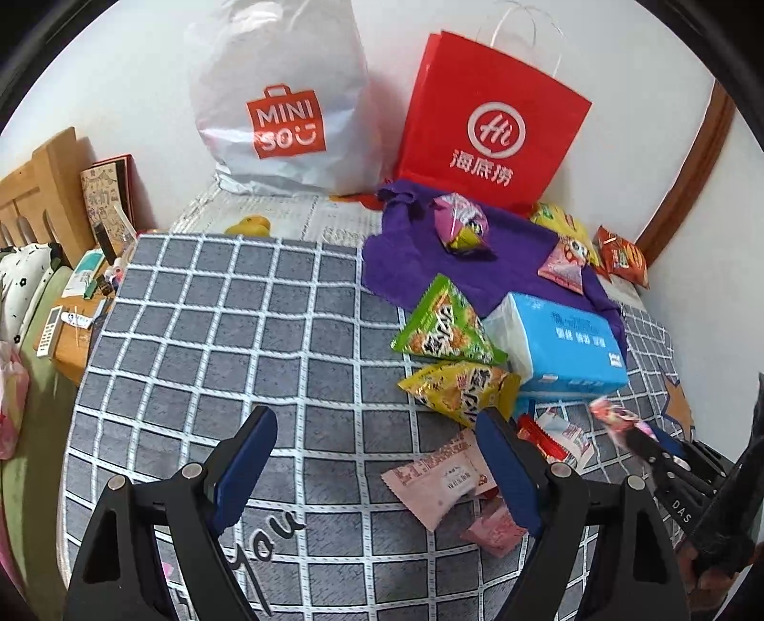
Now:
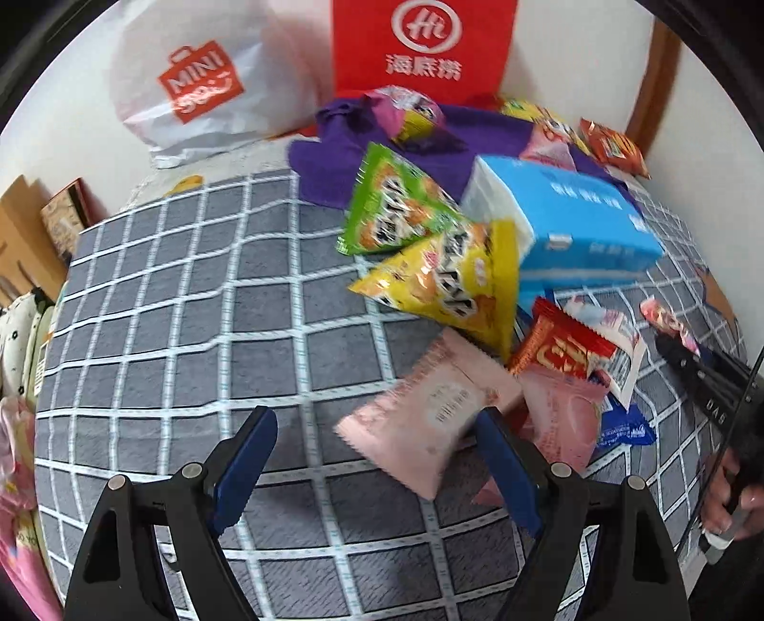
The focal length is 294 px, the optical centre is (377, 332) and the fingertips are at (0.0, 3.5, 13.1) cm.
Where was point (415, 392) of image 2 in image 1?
[439, 466]
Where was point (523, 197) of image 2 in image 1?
[534, 340]
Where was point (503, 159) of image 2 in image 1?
[527, 299]
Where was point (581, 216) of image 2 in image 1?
[570, 357]
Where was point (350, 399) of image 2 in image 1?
[390, 462]
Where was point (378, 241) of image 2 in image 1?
[424, 350]
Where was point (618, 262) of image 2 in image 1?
[590, 389]
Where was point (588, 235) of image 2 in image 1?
[570, 374]
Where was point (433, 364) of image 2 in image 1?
[454, 452]
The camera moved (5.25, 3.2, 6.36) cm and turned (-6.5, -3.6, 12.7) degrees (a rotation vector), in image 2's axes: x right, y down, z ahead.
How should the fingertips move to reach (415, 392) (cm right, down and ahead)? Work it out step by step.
Same point in image 1: (439, 466)
Lens distortion: too large to triangulate
Estimated depth ≈ 12.9 cm
Right of the camera = (x − centre x) × depth / focal length = (415 − 377) × 12.9 / 294 = 1.7 cm
Down from the camera = (y − centre y) × depth / focal length = (392 − 332) × 12.9 / 294 = 2.6 cm
Offset = (right, down, depth) − fingertips = (1.7, 2.6, 12.9) − (0.0, 3.5, 13.1) = (1.7, -0.9, -0.2) cm
Between the fingers? yes
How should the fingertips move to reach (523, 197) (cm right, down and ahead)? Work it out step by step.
Same point in image 1: (534, 340)
Lens distortion: too large to triangulate
Estimated depth ≈ 14.3 cm
Right of the camera ≈ 8.5 cm
Down from the camera ≈ -7.9 cm
Offset = (right, down, depth) − fingertips = (8.5, -7.9, 14.3) − (0.0, 3.5, 13.1) = (8.5, -11.4, 1.2) cm
Between the fingers? no
